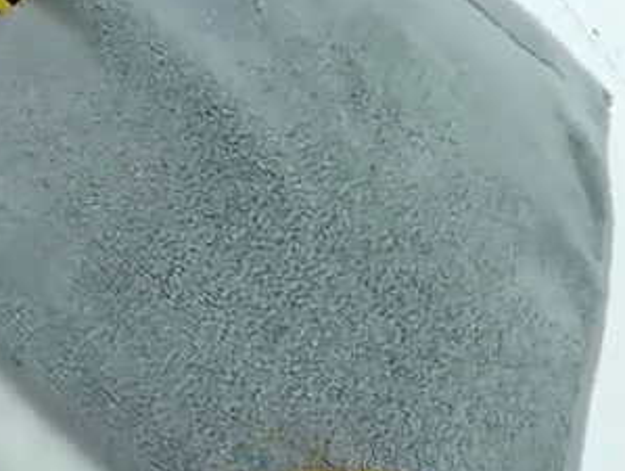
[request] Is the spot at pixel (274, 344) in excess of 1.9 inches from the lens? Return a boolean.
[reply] True
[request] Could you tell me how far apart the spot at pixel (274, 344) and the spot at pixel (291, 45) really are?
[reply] Approx. 4.7 inches.
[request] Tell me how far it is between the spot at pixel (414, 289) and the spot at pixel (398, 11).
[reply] Approx. 5.9 inches.
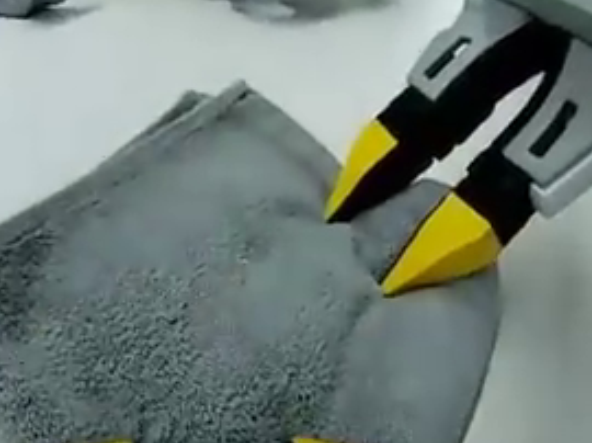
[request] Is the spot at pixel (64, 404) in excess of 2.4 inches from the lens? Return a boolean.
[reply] True
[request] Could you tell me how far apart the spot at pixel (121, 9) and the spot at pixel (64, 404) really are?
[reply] Approx. 18.5 inches.
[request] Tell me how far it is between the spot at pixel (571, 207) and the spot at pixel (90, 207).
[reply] Approx. 11.8 inches.
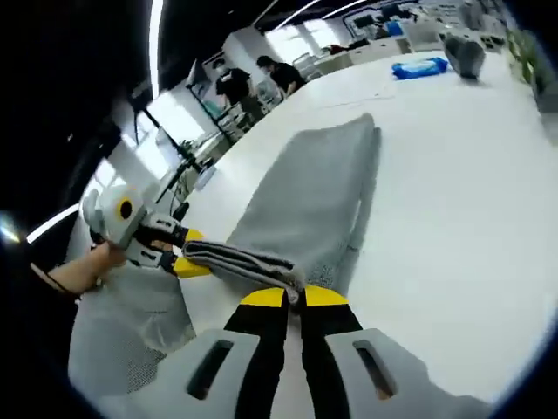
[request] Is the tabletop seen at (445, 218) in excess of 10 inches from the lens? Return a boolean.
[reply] False
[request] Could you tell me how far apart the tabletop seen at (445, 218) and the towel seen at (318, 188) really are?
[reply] Approx. 6.2 inches.
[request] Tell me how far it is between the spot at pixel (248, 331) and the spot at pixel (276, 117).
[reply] Approx. 31.3 inches.
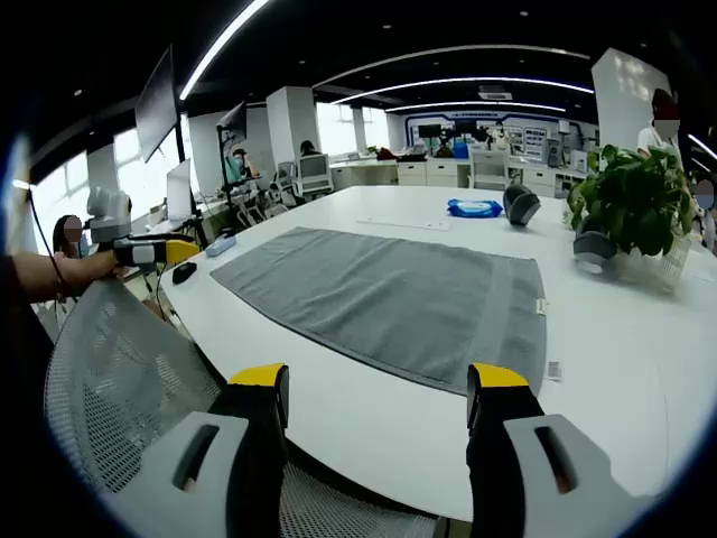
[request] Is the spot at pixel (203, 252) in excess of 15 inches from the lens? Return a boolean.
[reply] True
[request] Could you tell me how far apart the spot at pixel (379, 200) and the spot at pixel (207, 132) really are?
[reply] Approx. 186.4 inches.
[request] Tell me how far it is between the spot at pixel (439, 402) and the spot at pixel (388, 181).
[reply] Approx. 137.4 inches.
